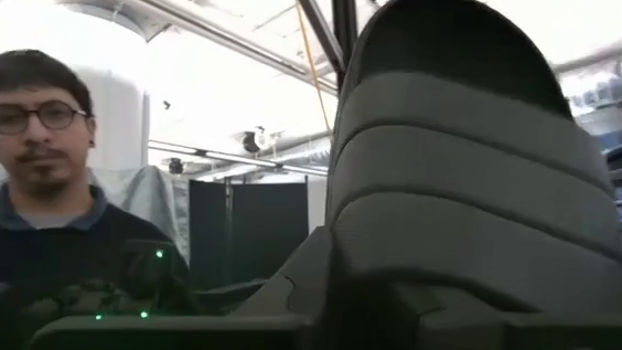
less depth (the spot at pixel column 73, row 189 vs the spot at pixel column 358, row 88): The spot at pixel column 358, row 88.
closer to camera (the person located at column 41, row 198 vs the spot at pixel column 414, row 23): The spot at pixel column 414, row 23.
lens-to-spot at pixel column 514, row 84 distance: 0.14 m.
